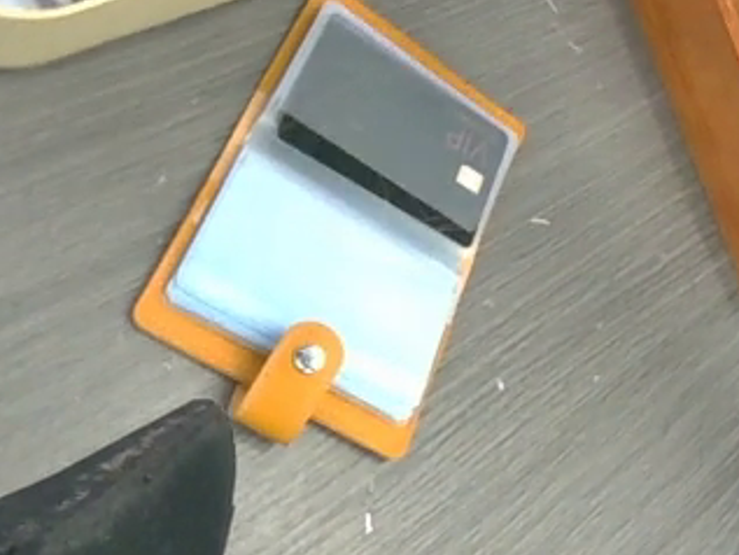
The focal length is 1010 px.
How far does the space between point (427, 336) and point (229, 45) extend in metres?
0.127

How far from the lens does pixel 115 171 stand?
34.5 cm

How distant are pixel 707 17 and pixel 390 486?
26.5 centimetres

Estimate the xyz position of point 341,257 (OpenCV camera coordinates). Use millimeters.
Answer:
(-8, -7, 364)

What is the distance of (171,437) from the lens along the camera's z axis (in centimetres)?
13.1

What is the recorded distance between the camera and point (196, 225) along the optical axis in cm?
34.8

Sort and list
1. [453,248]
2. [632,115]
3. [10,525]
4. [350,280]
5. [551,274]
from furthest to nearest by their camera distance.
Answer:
[632,115] > [551,274] > [453,248] > [350,280] > [10,525]

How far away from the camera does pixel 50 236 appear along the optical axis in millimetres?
329

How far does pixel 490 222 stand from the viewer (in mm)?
412

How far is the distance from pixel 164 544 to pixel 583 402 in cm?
30.7

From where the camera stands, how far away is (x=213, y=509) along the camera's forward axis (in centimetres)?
14.3

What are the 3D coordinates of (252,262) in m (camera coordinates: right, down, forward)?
(-0.037, -0.005, 0.349)

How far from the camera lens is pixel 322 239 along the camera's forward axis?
0.362 m

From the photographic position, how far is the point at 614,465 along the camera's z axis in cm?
40.8

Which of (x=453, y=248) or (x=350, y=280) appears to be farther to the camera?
(x=453, y=248)

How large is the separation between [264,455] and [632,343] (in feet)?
0.579

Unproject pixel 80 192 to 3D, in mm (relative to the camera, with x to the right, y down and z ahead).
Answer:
(-90, -27, 338)

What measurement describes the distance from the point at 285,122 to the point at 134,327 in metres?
0.089

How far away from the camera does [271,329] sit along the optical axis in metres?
0.345

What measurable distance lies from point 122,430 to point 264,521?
0.176 feet

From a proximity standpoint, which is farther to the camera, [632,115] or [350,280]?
[632,115]

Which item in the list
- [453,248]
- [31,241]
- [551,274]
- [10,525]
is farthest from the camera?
[551,274]

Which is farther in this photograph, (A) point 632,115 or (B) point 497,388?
(A) point 632,115
